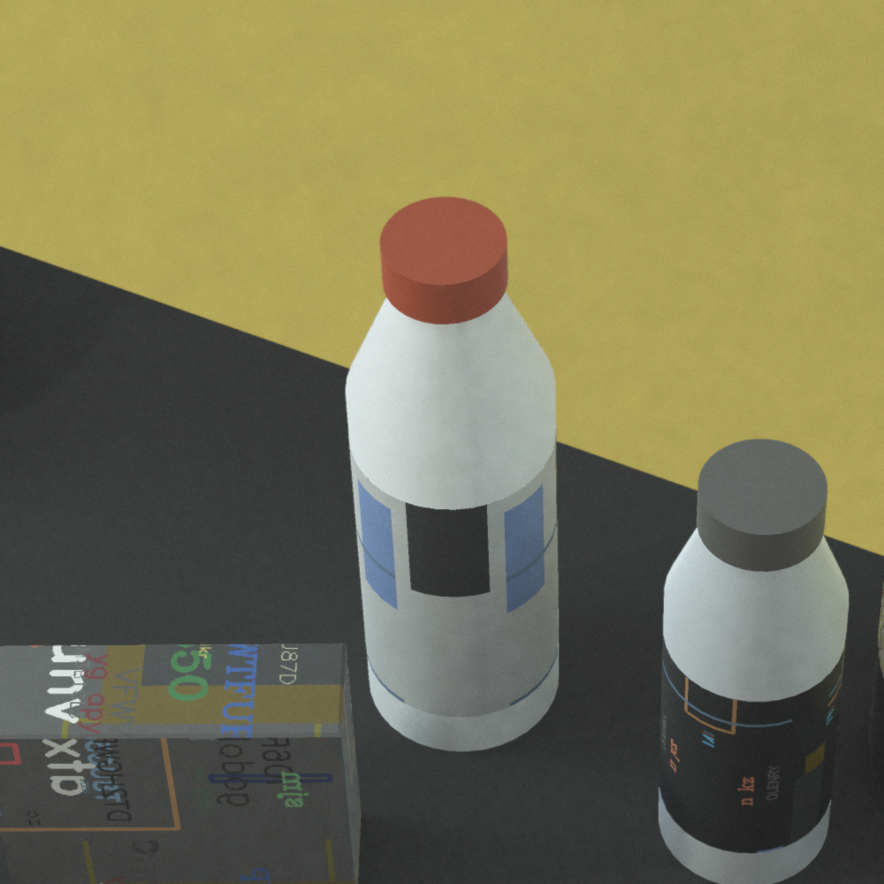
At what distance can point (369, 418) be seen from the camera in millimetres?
776

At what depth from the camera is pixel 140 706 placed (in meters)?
0.777

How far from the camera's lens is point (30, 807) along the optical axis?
79.4 cm

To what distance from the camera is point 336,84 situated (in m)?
2.179

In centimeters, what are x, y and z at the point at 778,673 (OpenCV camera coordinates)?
(8.0, 5.5, 75.8)

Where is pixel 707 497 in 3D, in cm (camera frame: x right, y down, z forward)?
(6.1, 1.3, 74.0)

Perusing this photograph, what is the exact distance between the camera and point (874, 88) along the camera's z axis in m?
2.157

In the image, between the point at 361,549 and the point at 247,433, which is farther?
the point at 247,433

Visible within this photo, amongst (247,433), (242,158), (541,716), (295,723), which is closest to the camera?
(295,723)

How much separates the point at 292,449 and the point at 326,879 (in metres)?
0.161

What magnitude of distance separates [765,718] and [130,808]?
159 millimetres

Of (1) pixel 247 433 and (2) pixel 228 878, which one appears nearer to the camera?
(2) pixel 228 878

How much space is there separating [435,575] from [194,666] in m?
0.065

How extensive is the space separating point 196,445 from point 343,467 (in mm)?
44

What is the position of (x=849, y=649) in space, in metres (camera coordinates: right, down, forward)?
(0.111, 0.057, 0.874)

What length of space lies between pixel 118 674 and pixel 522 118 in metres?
1.398

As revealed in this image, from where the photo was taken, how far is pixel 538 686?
2.787 feet

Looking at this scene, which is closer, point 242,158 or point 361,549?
point 361,549

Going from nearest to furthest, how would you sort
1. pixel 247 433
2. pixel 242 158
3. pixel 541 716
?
pixel 541 716 → pixel 247 433 → pixel 242 158

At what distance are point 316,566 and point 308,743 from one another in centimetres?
13.4

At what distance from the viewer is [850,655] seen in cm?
87.2

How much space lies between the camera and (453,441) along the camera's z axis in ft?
2.520

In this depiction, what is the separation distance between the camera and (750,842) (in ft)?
2.649
